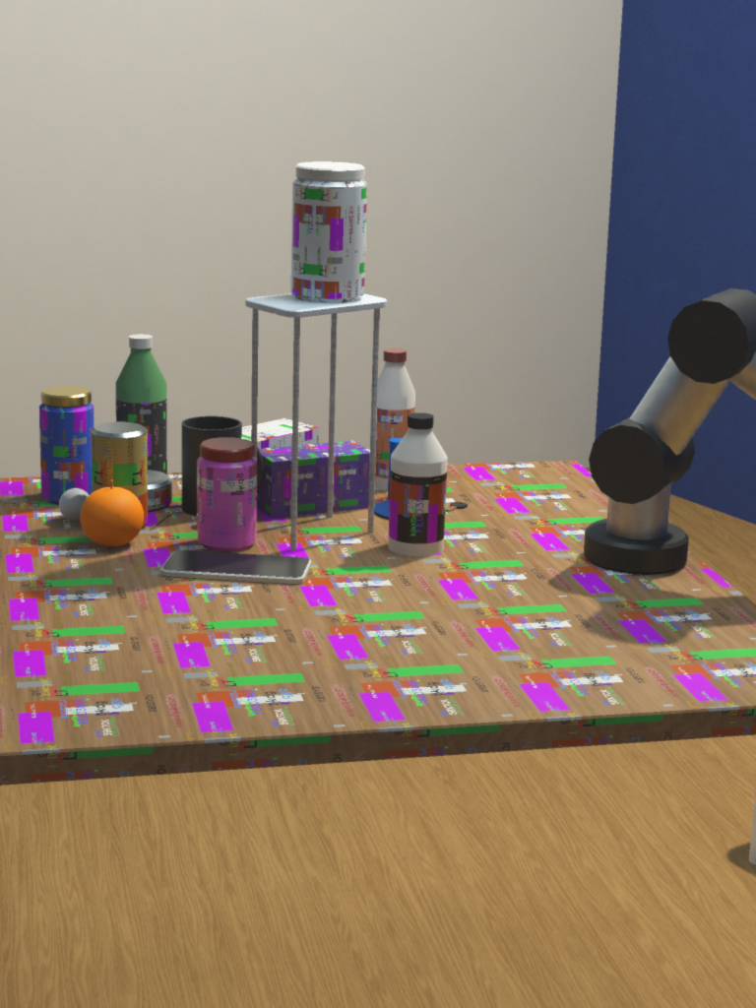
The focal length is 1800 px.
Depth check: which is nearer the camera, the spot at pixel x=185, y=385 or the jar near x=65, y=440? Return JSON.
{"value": "jar near x=65, y=440"}
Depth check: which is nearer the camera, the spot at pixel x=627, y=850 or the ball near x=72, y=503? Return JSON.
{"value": "ball near x=72, y=503"}
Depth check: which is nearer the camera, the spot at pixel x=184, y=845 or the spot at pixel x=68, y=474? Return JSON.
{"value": "spot at pixel x=68, y=474"}
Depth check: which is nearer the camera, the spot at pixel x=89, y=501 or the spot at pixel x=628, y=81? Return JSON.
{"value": "spot at pixel x=89, y=501"}
